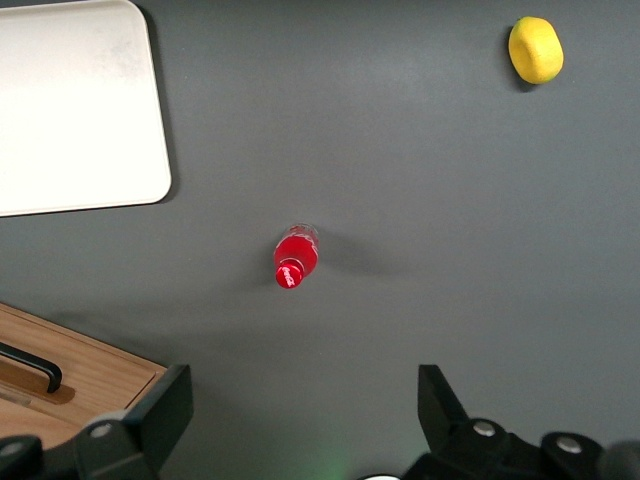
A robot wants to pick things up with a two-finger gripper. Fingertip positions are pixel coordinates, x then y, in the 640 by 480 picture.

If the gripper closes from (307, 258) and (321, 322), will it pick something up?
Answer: No

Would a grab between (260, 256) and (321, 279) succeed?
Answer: Yes

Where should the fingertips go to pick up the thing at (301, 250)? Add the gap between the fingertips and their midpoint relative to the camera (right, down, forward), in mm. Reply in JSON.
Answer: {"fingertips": [[288, 232], [300, 298]], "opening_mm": 75, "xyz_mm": [-33, 28, 421]}

